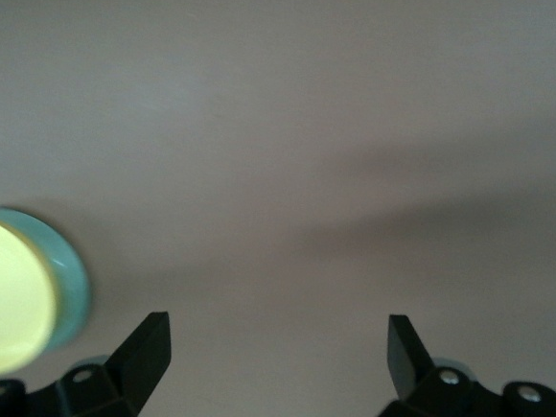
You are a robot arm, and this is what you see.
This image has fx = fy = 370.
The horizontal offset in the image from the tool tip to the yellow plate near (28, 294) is 27.7 cm to the left.
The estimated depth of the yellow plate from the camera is 38.0 cm.
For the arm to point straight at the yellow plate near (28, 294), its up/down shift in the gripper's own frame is 7.5 cm down.
